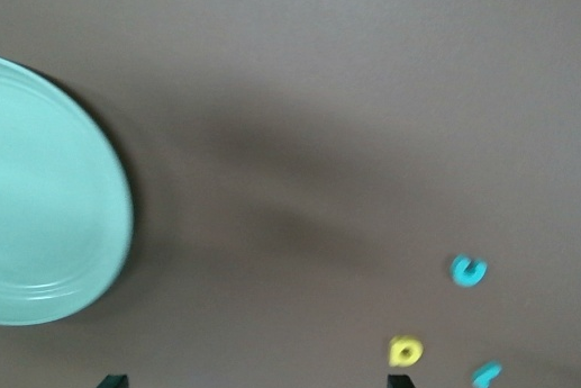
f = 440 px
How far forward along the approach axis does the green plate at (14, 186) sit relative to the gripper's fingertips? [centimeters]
16cm.
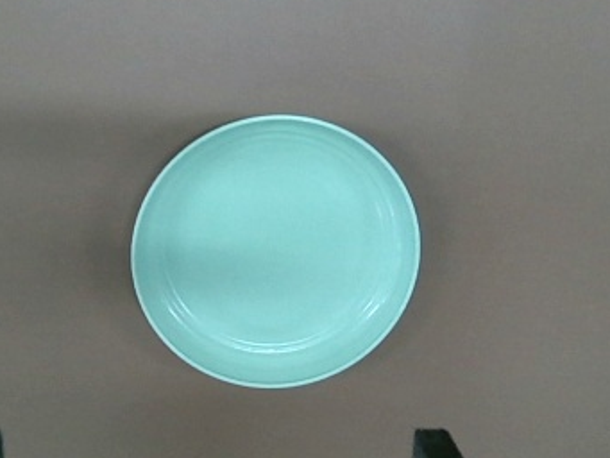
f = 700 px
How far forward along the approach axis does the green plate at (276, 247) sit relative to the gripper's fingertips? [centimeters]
33cm.
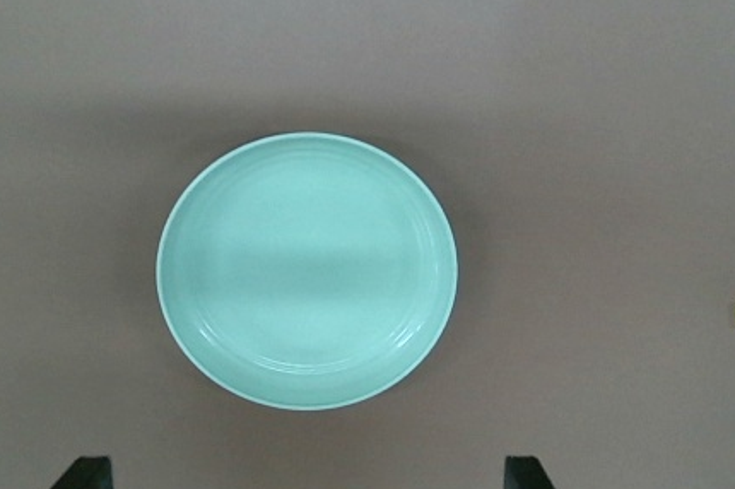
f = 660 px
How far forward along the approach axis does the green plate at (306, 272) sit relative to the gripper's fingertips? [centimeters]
30cm.
